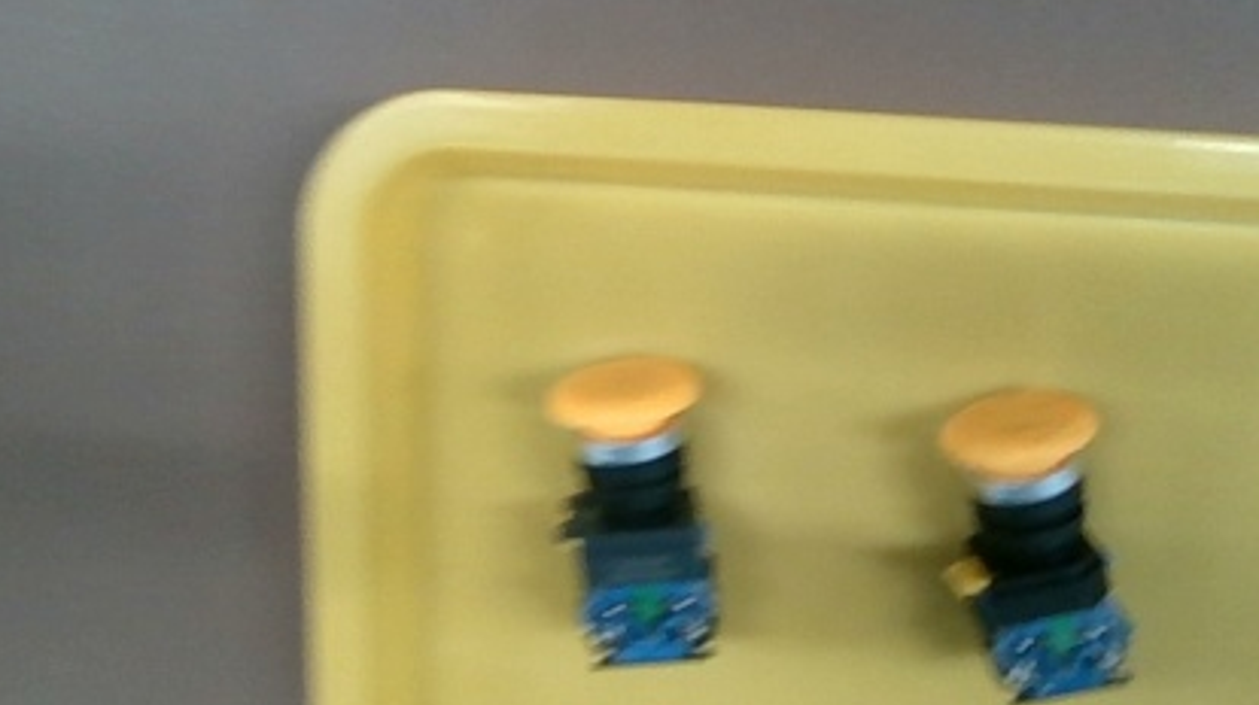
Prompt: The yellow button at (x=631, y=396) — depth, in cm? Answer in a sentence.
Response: From the lens, the yellow button at (x=631, y=396) is about 29.9 centimeters away.

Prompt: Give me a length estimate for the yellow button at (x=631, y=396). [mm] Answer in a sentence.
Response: At its longest, the yellow button at (x=631, y=396) measures roughly 39 millimeters.

